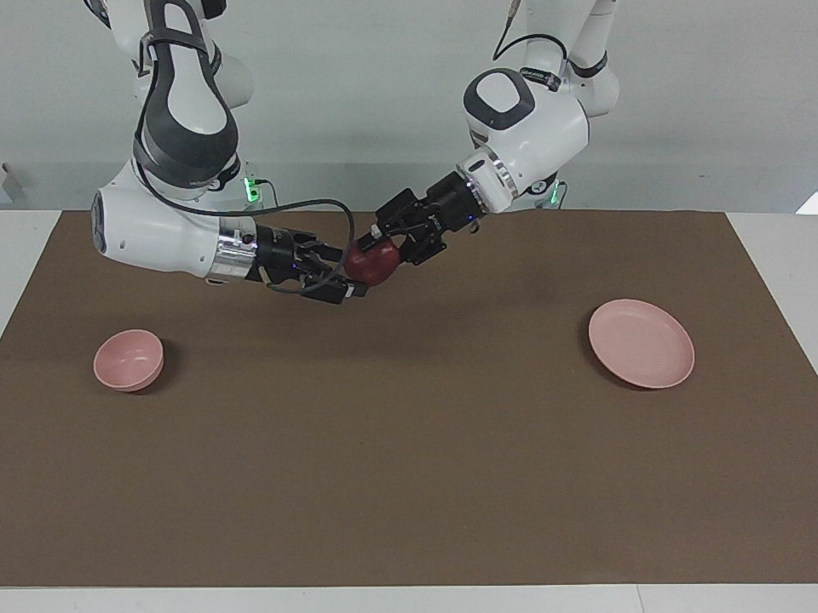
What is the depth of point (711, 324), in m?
1.066
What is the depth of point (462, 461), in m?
0.888
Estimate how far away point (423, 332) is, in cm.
104.4
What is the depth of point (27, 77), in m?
1.620
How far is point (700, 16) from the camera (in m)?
1.515
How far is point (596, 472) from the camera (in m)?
0.878
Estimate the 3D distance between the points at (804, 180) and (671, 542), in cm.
191.5
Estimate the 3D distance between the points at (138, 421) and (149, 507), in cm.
15.6
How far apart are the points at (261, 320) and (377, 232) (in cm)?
42.4
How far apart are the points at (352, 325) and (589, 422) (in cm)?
47.2
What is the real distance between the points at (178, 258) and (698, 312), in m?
1.022
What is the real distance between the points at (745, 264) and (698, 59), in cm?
83.2
